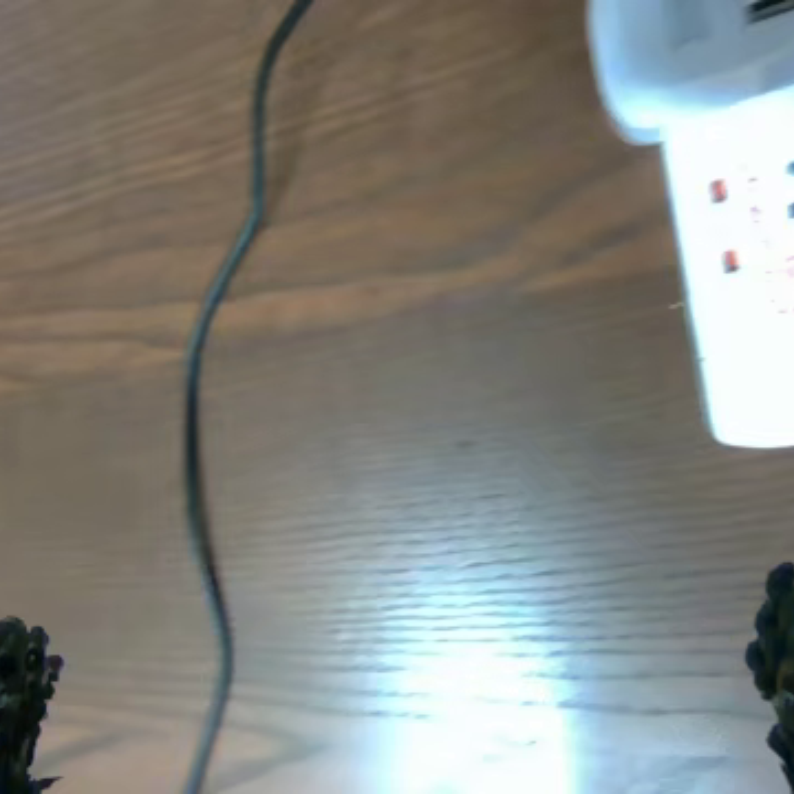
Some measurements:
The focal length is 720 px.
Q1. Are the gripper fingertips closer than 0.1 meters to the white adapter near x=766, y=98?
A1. no

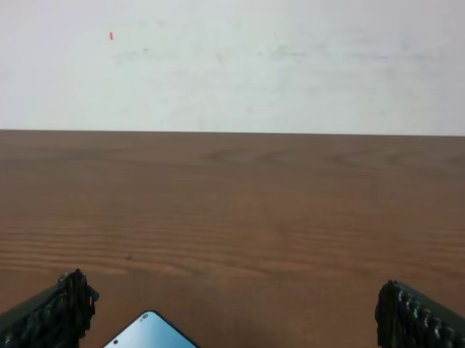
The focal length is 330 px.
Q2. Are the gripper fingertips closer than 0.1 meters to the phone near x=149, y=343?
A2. no

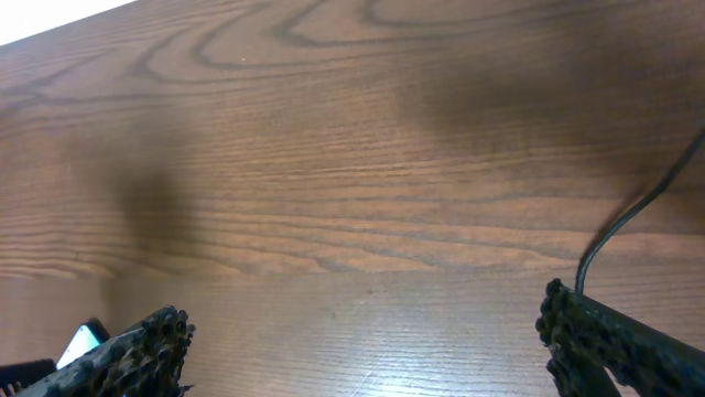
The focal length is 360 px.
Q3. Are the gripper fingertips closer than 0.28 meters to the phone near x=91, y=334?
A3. no

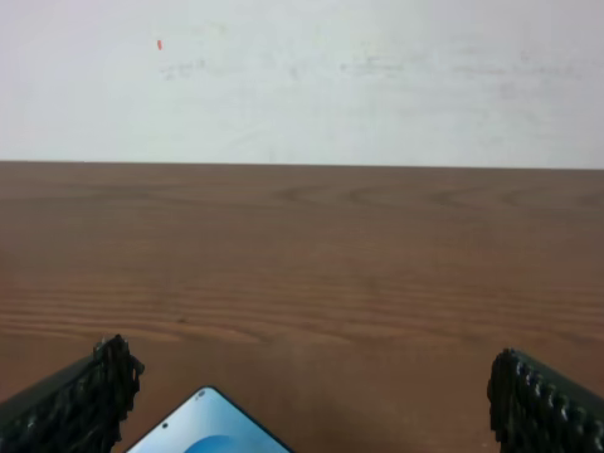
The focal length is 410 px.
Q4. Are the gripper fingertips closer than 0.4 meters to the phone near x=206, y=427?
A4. yes

